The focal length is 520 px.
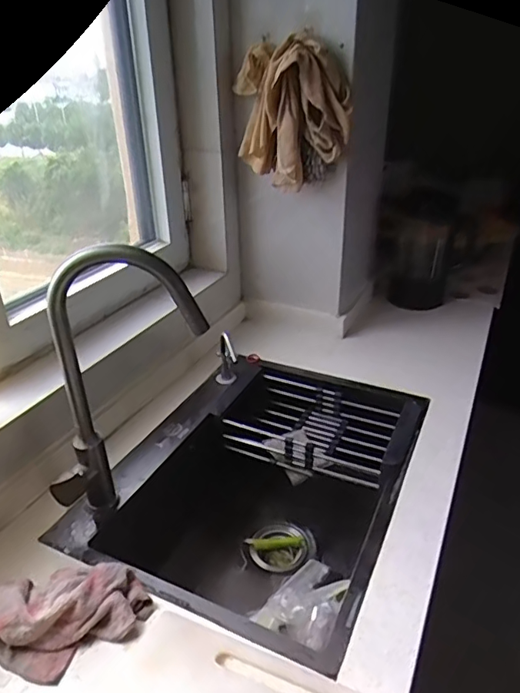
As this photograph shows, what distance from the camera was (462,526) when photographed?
1670mm

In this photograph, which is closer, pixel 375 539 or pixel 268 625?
pixel 375 539

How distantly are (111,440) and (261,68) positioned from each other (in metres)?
0.851

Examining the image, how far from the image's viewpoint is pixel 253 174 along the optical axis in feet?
4.063

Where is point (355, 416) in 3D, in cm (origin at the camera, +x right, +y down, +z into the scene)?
(21.6, 15.8, 118.3)

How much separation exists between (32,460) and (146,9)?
92.6 centimetres

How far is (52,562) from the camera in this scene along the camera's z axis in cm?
75.4

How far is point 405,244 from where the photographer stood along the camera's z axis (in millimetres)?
1591

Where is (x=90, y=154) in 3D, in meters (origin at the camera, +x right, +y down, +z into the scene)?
(-0.351, -0.399, 1.079)

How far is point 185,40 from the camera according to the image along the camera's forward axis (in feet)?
3.878

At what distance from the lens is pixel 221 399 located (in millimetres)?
1134

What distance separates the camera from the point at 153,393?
114.4 cm

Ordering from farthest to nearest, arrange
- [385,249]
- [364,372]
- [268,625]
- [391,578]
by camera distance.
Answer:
[385,249] → [364,372] → [268,625] → [391,578]

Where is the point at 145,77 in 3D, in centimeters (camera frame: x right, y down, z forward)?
(-25.5, -59.9, 115.7)

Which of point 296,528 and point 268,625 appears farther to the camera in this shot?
point 296,528

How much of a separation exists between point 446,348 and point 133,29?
109.2 centimetres

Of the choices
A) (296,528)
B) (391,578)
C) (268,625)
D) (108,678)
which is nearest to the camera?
(108,678)

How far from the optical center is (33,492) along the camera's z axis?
0.878 meters

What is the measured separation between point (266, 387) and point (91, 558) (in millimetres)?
582

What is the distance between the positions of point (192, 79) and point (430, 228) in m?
0.744

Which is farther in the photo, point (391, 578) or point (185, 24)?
point (185, 24)

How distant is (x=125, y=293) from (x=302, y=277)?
479mm

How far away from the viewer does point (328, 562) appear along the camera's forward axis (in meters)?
1.030
